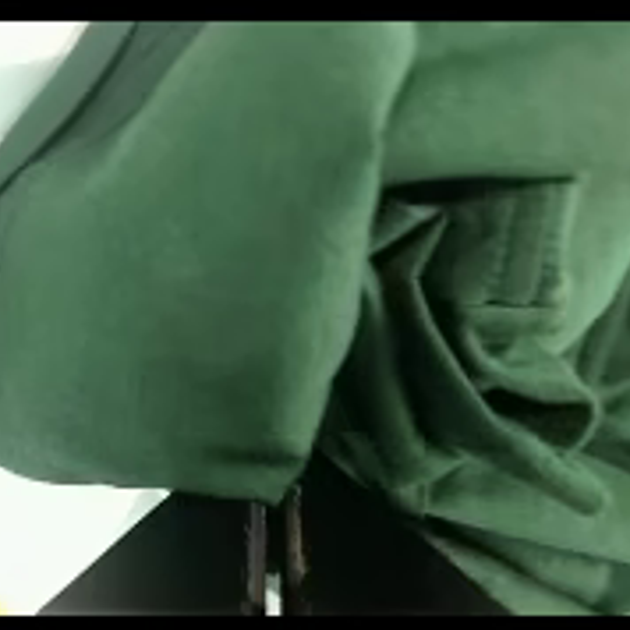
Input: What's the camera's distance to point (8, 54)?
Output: Point (8, 54) appears at a camera distance of 16.5cm.
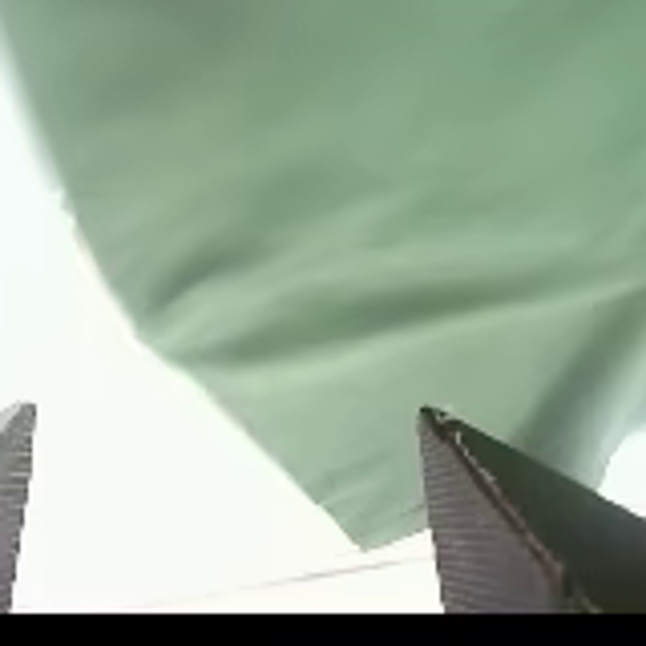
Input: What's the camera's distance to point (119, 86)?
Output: Point (119, 86) appears at a camera distance of 18.2cm.
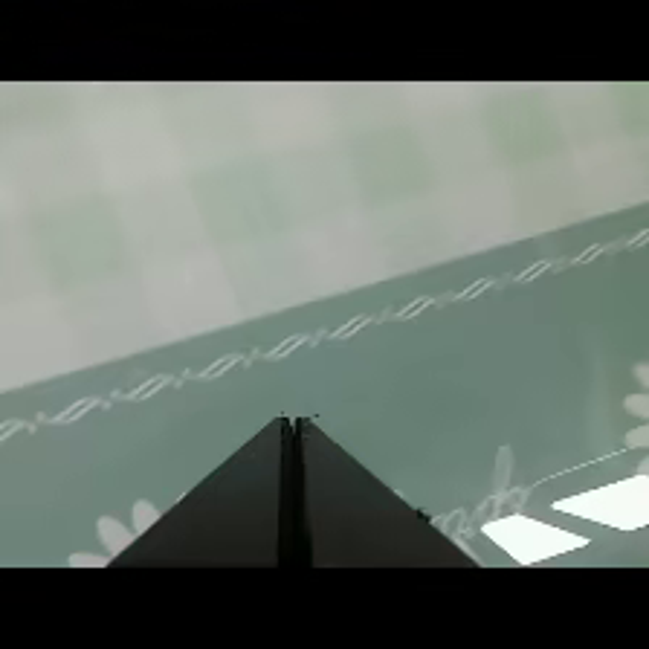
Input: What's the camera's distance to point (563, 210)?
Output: Point (563, 210) appears at a camera distance of 38.8cm.
